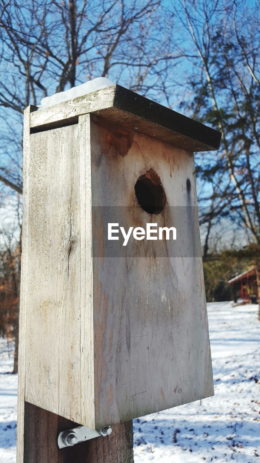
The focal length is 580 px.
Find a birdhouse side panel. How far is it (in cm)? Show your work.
Pixel: (59, 275)
Edge pixels: (57, 130), (59, 414)
Apparent size = √((59 − 57)² + (414 − 130)²) = 284 px
Actual size ≈ 25.4 cm
Distance from the camera = focal length × actual size / apparent size = 580 × 25.4 / 284 = 51.9 cm
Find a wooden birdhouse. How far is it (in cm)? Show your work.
Pixel: (104, 279)
Edge pixels: (110, 88), (113, 424)
Apparent size = √((113 − 110)² + (424 − 88)²) = 336 px
Actual size ≈ 30.2 cm
Distance from the camera = focal length × actual size / apparent size = 580 × 30.2 / 336 = 52.1 cm
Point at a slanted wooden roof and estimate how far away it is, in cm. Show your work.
Pixel: (130, 118)
Edge pixels: (34, 107), (220, 134)
Apparent size = √((220 − 34)² + (134 − 107)²) = 188 px
Actual size ≈ 17.0 cm
Distance from the camera = focal length × actual size / apparent size = 580 × 17.0 / 188 = 52.4 cm
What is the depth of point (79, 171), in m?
0.50
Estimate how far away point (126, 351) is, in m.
0.49
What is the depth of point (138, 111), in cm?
50.2
